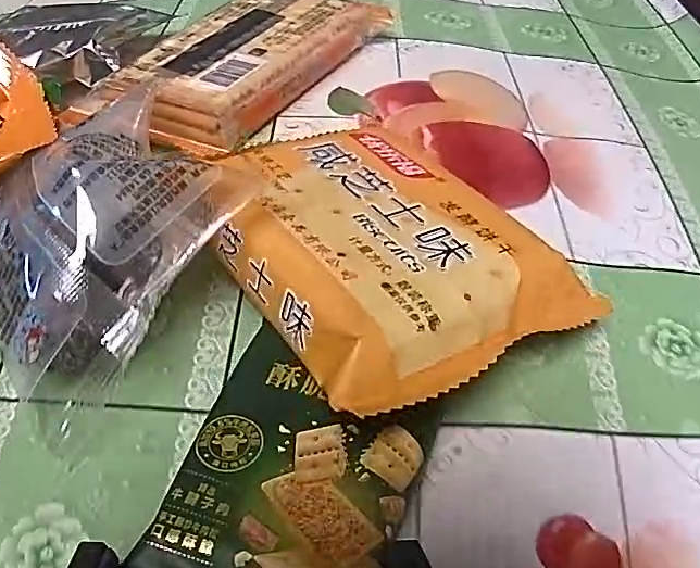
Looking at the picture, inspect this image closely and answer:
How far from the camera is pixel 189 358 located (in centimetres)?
16.1

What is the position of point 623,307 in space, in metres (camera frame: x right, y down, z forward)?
(0.079, 0.005, 0.182)

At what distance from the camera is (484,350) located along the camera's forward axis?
142 mm

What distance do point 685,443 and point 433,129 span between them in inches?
5.37

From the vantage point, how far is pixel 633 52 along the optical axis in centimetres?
30.6

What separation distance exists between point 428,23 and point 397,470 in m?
0.239

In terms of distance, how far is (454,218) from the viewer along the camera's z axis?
16.2cm

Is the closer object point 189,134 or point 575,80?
point 189,134

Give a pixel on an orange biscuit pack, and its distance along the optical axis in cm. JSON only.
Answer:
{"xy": [402, 269], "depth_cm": 14.5}

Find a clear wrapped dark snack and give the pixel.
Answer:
[87,248]

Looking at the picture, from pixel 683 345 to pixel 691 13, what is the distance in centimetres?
24.4

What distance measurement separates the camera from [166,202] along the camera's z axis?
0.144m

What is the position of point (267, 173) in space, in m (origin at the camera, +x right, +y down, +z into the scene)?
(-0.020, -0.028, 0.168)

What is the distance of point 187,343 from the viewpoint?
6.48 inches

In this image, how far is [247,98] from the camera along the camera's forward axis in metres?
0.216

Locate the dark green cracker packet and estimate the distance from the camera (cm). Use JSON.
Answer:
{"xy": [294, 519], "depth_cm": 11.6}

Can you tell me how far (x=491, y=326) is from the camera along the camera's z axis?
5.61 inches

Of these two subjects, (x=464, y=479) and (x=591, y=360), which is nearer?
(x=464, y=479)

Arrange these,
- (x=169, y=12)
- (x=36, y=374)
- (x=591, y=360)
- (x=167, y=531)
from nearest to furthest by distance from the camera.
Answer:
(x=167, y=531)
(x=36, y=374)
(x=591, y=360)
(x=169, y=12)

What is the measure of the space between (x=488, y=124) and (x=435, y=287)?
122 mm
